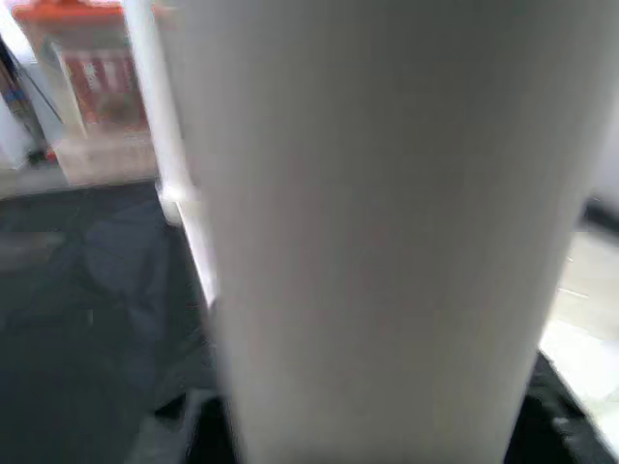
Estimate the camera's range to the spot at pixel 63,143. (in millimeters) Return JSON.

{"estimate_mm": 891}

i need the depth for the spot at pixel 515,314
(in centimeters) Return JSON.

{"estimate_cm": 5}

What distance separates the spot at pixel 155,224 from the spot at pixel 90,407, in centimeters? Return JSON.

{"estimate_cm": 25}

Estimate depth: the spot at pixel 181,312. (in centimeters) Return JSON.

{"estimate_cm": 34}

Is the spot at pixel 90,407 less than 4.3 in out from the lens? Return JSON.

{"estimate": false}

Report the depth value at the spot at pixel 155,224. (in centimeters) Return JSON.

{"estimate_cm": 48}

